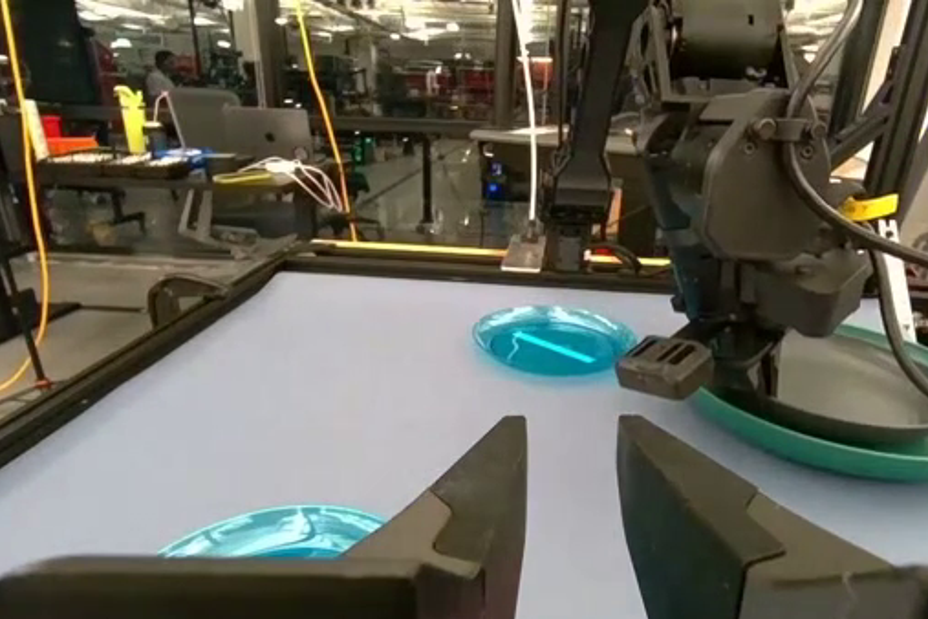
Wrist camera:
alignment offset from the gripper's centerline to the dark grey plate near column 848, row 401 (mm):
256 right; 154 down
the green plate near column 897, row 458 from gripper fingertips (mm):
334
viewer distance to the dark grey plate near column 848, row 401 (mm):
471
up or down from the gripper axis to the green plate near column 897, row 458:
down
